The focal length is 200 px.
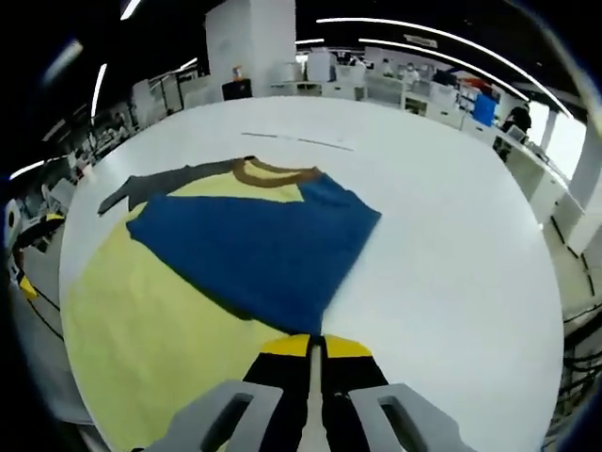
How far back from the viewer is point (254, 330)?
12.9 cm

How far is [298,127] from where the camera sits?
0.422m

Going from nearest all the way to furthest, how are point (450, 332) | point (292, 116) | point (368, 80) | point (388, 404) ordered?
point (388, 404)
point (450, 332)
point (292, 116)
point (368, 80)

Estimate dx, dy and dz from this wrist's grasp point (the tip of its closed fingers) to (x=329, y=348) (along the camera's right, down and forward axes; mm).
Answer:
(-3, -4, -40)

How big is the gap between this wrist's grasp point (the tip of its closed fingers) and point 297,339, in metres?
0.037

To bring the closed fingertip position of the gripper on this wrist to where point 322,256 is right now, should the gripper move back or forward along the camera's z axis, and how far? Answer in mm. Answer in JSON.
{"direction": "forward", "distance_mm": 38}

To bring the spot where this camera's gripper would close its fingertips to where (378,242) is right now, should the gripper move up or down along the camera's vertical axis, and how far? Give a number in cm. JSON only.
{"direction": "up", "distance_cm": 5.6}

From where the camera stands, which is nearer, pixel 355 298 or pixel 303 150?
pixel 355 298

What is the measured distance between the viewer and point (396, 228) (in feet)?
0.655

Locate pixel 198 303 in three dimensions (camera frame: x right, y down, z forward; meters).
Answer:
(-0.096, 0.051, 0.143)

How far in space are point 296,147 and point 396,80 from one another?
1.924 m

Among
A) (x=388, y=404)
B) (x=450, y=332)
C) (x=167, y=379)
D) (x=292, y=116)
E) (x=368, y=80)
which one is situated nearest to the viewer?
(x=388, y=404)

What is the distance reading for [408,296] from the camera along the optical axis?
149 mm

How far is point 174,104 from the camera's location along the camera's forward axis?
136.22 inches

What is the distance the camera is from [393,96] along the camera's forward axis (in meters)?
1.486

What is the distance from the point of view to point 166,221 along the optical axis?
203 millimetres

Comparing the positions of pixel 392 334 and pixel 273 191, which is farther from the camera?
pixel 273 191

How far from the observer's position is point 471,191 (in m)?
0.256

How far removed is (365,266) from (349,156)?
21.6 centimetres

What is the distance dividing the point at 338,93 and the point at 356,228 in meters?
2.280

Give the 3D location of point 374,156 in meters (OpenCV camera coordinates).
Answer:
(0.108, -0.149, 0.311)

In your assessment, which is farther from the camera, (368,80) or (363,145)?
(368,80)

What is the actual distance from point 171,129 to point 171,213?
814 millimetres

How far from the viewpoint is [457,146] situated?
1.339 feet

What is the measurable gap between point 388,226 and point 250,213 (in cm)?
14.8

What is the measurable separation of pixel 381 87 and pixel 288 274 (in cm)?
220.3

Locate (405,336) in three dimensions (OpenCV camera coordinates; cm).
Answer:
(7.1, 7.1, 12.7)
